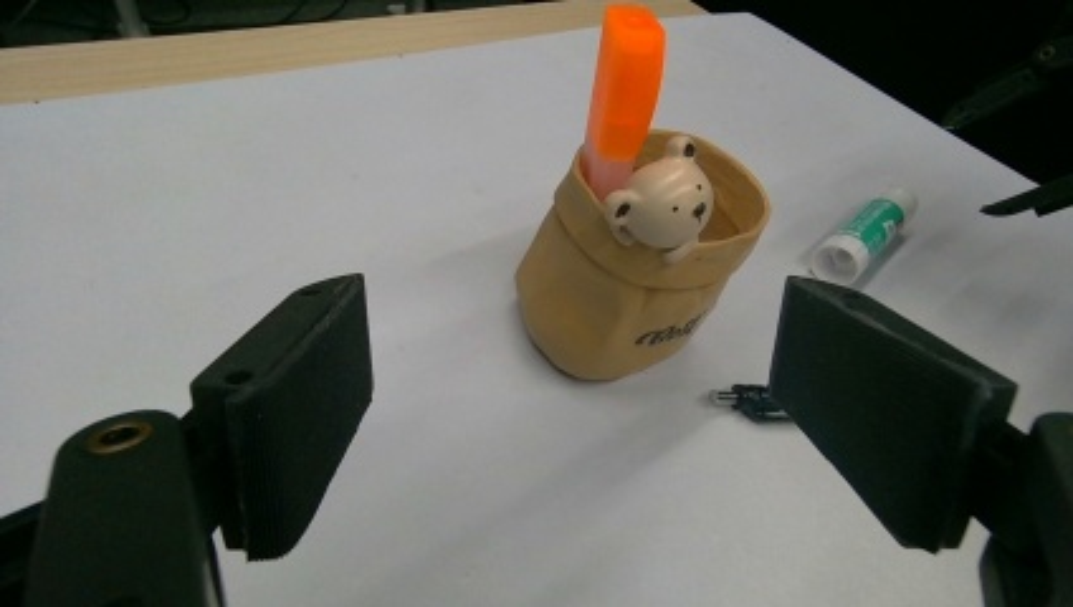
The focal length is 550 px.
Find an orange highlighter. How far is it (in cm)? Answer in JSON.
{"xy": [631, 39], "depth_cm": 15.1}
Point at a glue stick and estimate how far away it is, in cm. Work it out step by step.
Location: (854, 246)
Endpoints: (848, 221), (882, 251)
Span in the image = sqrt((882 - 848)**2 + (251 - 221)**2) = 45 px
Real span ~ 2.4 cm
Depth = focal length * real span / span in the image = 550 * 2.4 / 45 = 29.3 cm
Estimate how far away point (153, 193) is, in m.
0.251
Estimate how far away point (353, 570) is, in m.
0.167
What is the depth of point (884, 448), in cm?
7.9
